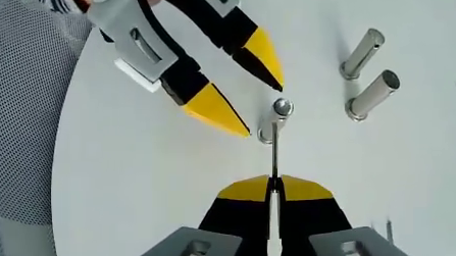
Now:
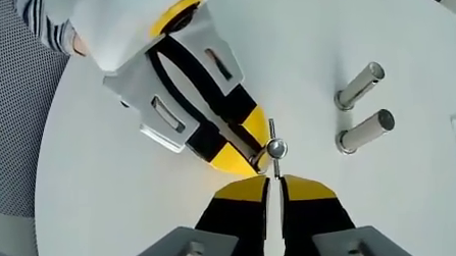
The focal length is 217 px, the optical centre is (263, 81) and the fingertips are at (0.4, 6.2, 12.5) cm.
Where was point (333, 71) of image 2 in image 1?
[335, 44]
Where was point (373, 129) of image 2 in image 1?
[380, 90]
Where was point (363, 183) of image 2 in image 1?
[377, 149]
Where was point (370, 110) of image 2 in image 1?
[375, 74]
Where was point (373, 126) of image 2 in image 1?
[379, 88]
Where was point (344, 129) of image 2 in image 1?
[352, 97]
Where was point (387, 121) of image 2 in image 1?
[392, 81]
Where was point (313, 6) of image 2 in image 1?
out of view
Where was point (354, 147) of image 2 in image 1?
[364, 112]
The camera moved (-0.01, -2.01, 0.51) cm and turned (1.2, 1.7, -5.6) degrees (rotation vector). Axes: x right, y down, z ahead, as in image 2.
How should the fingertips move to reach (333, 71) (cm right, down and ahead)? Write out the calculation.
Same point in image 1: (335, 44)
Lens distortion: too large to triangulate
Depth by eye ≈ 25.0 cm
Right of the camera ≈ 8.4 cm
Down from the camera ≈ -1.1 cm
Offset = (right, down, depth) - fingertips = (8.4, -1.1, 25.0) - (0.4, 6.2, 12.5) = (8.0, -7.3, 12.5) cm
Would the fingertips close on that exact spot? no
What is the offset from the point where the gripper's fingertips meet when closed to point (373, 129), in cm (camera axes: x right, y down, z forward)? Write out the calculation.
Same point in image 1: (380, 90)
Lens distortion: too large to triangulate
Depth by eye ≈ 15.8 cm
Right of the camera ≈ 9.1 cm
Down from the camera ≈ 3.9 cm
Offset = (right, down, depth) - fingertips = (9.1, 3.9, 15.8) - (0.4, 6.2, 12.5) = (8.7, -2.3, 3.3) cm
Would the fingertips close on that exact spot? no
